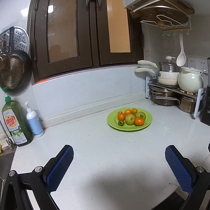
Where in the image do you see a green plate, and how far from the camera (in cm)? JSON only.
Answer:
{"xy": [146, 124], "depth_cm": 45.7}

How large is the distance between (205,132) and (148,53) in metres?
0.642

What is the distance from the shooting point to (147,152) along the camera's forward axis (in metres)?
0.329

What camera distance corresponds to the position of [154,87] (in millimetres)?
652

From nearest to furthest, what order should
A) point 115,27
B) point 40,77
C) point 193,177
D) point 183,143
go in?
point 193,177 < point 183,143 < point 40,77 < point 115,27

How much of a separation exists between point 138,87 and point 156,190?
66.3 centimetres

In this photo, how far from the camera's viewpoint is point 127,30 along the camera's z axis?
67.2 centimetres

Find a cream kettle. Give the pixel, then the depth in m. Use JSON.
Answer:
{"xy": [190, 80], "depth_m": 0.425}

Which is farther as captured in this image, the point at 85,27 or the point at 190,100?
the point at 85,27

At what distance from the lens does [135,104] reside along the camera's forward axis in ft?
2.351

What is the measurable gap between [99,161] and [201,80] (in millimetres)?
595

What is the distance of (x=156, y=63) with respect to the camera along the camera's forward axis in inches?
28.38

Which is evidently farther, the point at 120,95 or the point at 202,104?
the point at 120,95

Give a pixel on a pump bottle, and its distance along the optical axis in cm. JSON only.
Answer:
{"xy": [33, 120], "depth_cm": 45.7}

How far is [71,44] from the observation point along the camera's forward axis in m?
0.580

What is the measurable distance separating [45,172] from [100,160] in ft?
0.970

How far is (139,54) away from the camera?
747 millimetres

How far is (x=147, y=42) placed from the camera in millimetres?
684

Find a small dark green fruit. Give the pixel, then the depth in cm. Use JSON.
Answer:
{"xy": [121, 122], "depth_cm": 49.6}

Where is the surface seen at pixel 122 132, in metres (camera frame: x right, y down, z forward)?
(0.076, 0.116, 0.459)

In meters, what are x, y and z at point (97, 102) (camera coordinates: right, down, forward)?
(-0.047, -0.016, 0.669)
